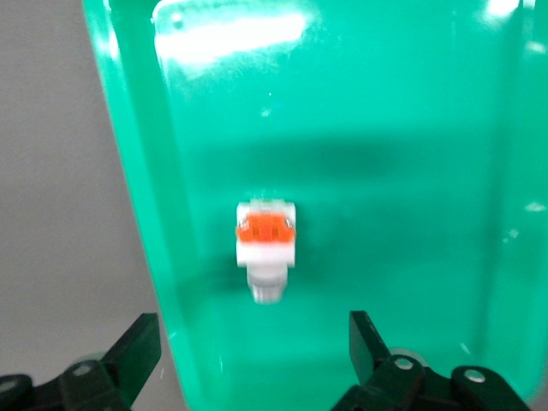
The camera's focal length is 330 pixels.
> closer one? the surface at 402,392 / the surface at 514,38
The nearer one is the surface at 402,392.
> Tell me how far into the scene the surface at 530,373 sits, measured from the camera. I need it in cm.
I'd say 23.9 cm.
> Estimate how far the surface at 392,32 lies from the surface at 402,392 in the physical scene. I need it in cm.
Close to 19.0 cm.
> How far away does the surface at 281,362 sit from the point where this was shot? I need it in cm.
Maybe 27.6 cm.
> i need the depth for the surface at 6,127
I need it in cm.
It's about 21.8 cm away.
> how far away is the surface at 392,32 from the camera in this shot
I need it in cm.
The surface at 392,32 sits about 19.5 cm away.
> What distance separates the surface at 404,58 from the camera? I need it in cm.
Around 19.9 cm.
